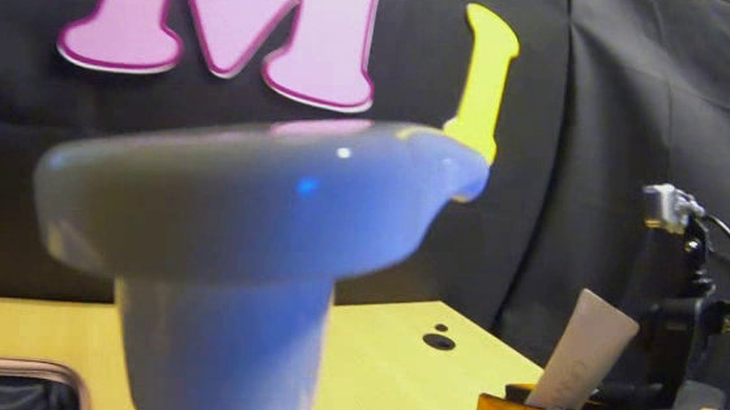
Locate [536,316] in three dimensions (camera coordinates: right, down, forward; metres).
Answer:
(0.430, 0.279, 0.924)

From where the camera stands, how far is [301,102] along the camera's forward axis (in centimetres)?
47.3

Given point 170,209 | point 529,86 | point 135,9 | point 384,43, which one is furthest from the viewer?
point 529,86

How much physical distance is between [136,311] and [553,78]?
956 millimetres

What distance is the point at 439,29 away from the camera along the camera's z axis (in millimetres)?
576

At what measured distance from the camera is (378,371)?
50.0cm

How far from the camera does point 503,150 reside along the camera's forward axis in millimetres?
759

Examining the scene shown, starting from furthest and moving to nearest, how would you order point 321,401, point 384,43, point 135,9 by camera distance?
point 384,43 > point 321,401 > point 135,9

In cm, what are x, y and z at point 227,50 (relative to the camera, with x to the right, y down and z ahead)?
(-13.0, -18.7, 39.4)

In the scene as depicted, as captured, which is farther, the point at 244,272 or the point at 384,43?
the point at 384,43

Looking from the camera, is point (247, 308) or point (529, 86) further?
point (529, 86)

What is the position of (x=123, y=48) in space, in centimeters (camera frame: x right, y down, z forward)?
(-21.4, -18.0, 32.7)

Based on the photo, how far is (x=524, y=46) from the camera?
72.6 cm

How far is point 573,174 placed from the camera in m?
0.898

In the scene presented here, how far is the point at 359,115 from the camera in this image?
53.4 centimetres

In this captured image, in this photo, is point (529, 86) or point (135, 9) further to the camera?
point (529, 86)

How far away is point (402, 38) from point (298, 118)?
0.684ft

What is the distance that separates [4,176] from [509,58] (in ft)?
2.598

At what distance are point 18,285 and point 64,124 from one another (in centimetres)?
23.1

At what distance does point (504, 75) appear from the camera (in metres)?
0.705

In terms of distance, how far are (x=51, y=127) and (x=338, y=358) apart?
457 millimetres

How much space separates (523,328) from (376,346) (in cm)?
53.6

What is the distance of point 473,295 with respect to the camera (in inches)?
33.75
